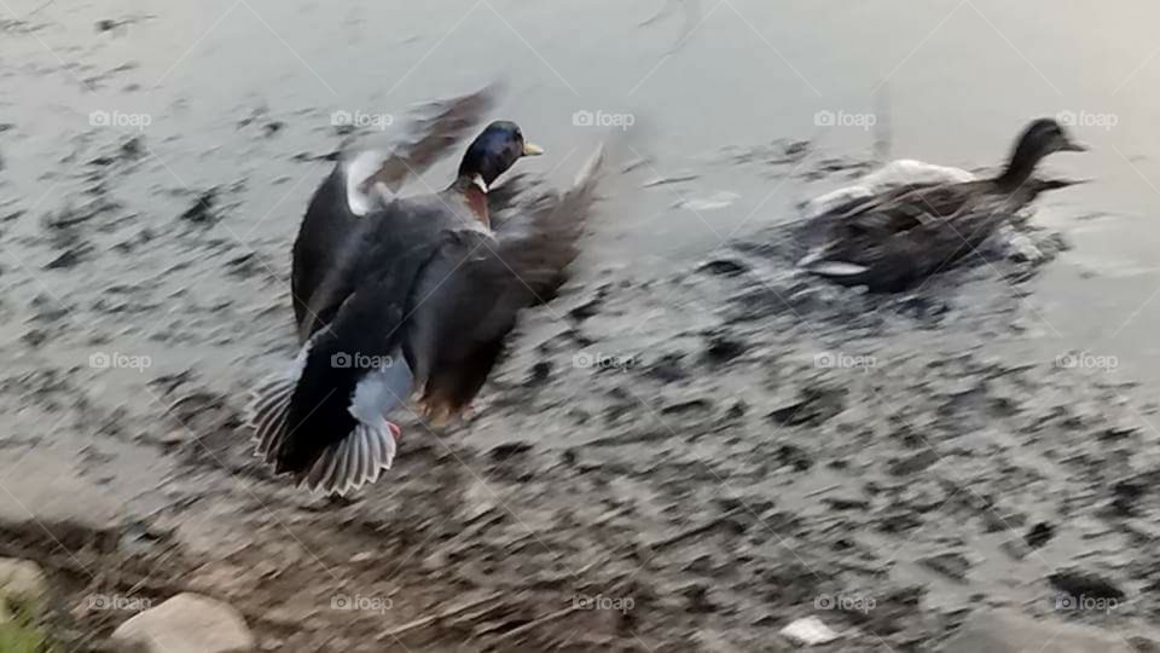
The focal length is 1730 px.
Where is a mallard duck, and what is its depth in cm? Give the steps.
Location: (412, 307)
Edge pixels: (274, 471), (593, 155)
Size in the image = sqrt((593 - 274)^2 + (471 - 155)^2) = 449 px
True size: about 46.0 cm
Distance = focal length * true size / size in the image = 1730 * 46.0 / 449 = 177.2 cm
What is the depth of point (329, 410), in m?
1.78
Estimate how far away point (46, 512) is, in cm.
181.8
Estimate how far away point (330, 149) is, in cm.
180.2
